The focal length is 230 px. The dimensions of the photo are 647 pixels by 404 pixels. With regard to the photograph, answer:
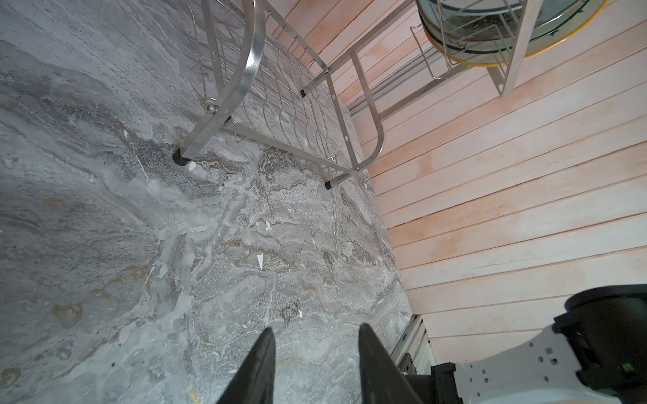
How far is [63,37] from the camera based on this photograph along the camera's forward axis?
0.642 feet

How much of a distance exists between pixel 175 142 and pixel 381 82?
0.74 m

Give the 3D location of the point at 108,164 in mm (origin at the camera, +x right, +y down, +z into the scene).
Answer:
(-178, -34, 192)

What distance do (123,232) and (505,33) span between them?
0.42 meters

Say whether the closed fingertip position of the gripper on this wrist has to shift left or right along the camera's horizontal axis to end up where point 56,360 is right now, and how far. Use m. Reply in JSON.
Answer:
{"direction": "left", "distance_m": 0.161}

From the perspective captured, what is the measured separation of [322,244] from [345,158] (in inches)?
12.03

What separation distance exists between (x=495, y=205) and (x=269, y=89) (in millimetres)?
660

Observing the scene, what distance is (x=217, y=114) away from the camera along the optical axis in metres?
0.20

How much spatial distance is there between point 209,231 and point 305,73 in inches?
20.12

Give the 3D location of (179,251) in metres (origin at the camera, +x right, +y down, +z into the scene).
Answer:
(-0.131, 0.040, 0.214)

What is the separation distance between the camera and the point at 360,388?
1.175ft

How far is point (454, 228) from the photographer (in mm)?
684

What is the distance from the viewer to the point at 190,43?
309mm

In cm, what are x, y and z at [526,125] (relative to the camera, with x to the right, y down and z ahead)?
(56.1, -20.6, 60.9)

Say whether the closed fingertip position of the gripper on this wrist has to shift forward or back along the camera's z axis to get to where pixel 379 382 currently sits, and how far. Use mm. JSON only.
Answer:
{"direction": "back", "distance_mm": 29}

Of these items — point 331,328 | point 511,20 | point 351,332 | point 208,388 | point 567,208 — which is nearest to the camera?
point 208,388

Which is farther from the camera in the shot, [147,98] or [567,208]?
[567,208]

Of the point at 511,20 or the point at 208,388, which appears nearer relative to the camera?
the point at 208,388

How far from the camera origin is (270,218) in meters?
0.32

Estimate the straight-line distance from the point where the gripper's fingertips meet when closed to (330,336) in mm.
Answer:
283

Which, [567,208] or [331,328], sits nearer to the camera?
[331,328]

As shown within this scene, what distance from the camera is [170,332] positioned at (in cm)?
18.9

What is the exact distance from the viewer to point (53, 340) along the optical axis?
14.0 centimetres

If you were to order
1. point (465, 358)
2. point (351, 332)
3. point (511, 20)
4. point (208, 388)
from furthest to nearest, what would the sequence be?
point (465, 358)
point (351, 332)
point (511, 20)
point (208, 388)

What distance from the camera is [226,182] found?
0.28m

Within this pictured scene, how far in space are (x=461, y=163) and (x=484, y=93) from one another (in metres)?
0.20

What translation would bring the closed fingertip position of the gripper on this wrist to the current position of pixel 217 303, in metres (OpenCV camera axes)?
(-0.101, 0.041, 0.132)
